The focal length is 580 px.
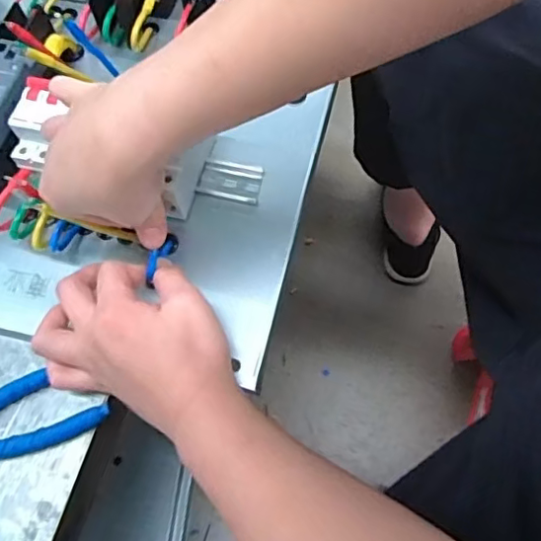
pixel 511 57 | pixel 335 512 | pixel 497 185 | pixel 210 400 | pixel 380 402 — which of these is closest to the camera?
pixel 335 512

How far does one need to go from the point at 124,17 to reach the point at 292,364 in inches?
20.95

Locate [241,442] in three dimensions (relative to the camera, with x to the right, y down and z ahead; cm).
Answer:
(-1.5, 9.3, 33.7)

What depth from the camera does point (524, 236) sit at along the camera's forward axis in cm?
44.5

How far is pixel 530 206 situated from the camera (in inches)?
17.16

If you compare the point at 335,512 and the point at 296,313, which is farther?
the point at 296,313

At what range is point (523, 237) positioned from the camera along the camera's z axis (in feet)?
1.461

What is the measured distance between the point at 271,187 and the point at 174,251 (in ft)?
0.324

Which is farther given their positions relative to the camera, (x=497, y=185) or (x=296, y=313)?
(x=296, y=313)

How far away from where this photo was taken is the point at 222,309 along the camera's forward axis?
0.469m

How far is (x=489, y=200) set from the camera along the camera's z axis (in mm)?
462

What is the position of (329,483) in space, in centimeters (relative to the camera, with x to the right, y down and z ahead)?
(3.1, 10.7, 31.3)

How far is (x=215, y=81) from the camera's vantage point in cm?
27.7

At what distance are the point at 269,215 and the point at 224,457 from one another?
0.698 feet

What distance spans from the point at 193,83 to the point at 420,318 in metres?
0.693

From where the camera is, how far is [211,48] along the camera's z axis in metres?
0.268

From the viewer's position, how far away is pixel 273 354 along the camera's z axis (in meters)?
0.881

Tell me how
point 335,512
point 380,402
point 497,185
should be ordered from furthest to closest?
point 380,402 → point 497,185 → point 335,512

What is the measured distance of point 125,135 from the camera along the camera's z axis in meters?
0.298

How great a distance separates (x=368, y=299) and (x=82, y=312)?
0.570 m

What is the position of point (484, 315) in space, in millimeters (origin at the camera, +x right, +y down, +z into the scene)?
(187, 37, 504)

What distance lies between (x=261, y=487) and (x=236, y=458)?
23 millimetres

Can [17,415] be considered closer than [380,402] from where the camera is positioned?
Yes
